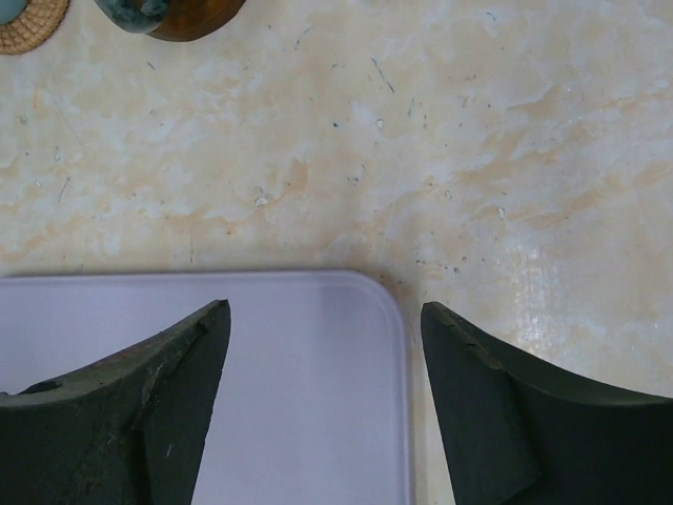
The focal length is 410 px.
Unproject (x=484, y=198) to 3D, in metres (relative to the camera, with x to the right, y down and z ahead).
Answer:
(0.081, -0.032, 0.226)

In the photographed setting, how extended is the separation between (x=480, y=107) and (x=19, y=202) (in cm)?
31.2

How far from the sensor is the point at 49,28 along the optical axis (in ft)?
0.907

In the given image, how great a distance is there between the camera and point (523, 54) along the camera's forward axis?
0.222 m

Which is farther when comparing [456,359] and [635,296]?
[635,296]

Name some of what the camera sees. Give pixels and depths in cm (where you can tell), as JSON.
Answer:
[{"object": "purple tray", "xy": [317, 422], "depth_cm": 24.1}, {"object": "dark brown coaster", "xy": [198, 17], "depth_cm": 25.0}, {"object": "light tan coaster", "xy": [26, 23], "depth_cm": 28.1}, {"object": "grey-green cup", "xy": [131, 9]}]

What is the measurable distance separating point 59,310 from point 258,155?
173mm

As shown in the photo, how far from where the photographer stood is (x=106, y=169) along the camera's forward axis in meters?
0.273

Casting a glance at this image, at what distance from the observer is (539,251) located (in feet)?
0.721

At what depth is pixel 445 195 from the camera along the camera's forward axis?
0.754 ft

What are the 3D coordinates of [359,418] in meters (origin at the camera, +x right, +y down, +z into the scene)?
(0.013, 0.093, 0.236)

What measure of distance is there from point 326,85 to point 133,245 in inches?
6.32

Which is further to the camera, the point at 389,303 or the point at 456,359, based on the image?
the point at 389,303

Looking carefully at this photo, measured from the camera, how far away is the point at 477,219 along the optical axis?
8.91 inches

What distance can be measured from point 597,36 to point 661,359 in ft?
0.560

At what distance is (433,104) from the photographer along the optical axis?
231mm

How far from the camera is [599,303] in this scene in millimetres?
214
